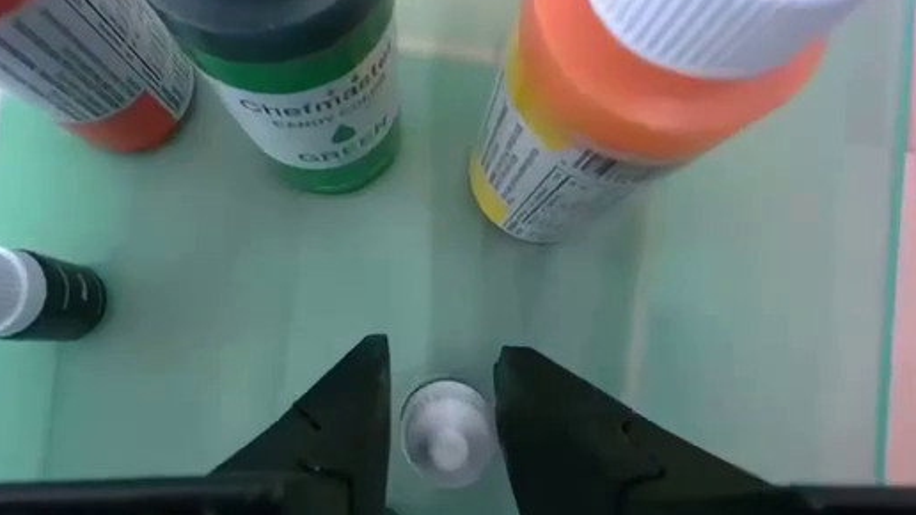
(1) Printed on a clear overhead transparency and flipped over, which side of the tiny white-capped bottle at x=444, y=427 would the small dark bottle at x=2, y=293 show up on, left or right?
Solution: right
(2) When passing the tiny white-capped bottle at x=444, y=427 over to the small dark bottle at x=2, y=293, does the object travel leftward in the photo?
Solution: yes
